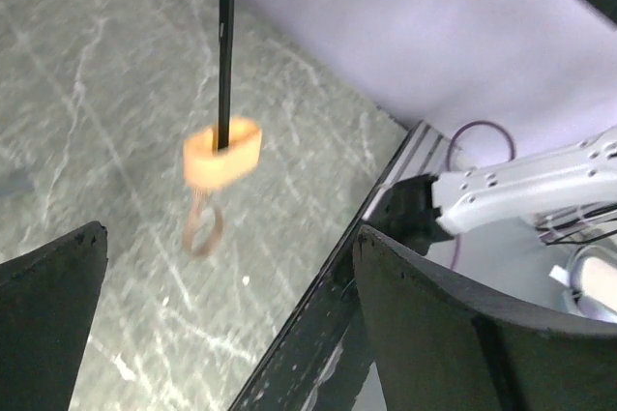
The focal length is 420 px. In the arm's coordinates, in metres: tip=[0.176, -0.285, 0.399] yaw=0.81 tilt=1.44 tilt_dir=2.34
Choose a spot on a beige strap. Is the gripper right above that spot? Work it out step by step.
Beige strap: pixel (201, 251)
Where the gripper would land: (134, 364)
Offset right in the image ≈ 0.065 m
Offset up in the image ≈ 0.139 m
Image right, in the arm's axes = (cos(yaw), sin(yaw)) = (cos(0.81), sin(0.81)) = (0.689, 0.724)
Image up, in the arm's axes = (-sin(yaw), cos(yaw)) = (-0.724, 0.689)
Move = offset right × image right + offset up × image up = 0.065 × (0.689, 0.724) + 0.139 × (-0.724, 0.689) = (-0.056, 0.143) m
Goal = tip + move = (0.176, -0.285) + (-0.056, 0.143) = (0.120, -0.142) m
Distance to move = √((-0.056)² + 0.143²) = 0.154 m
Lined up (within 0.02 m)? 0.154 ≥ 0.02, so no
